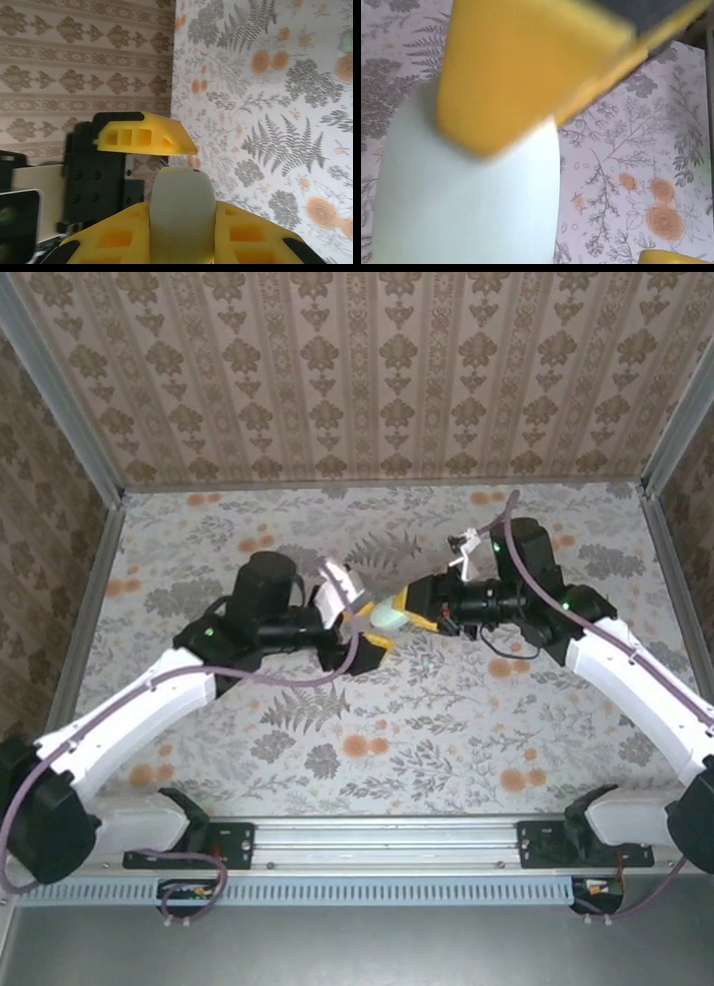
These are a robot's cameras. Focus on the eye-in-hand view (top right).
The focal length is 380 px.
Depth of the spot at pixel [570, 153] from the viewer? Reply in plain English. Approximately 17.3 inches.
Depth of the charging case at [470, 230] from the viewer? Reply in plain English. Approximately 3.0 inches.
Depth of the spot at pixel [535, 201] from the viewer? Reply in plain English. Approximately 3.2 inches.
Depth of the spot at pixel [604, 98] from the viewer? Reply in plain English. Approximately 20.1 inches.
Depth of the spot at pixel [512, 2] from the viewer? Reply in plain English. Approximately 2.6 inches.
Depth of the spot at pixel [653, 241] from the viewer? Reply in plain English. Approximately 15.3 inches.
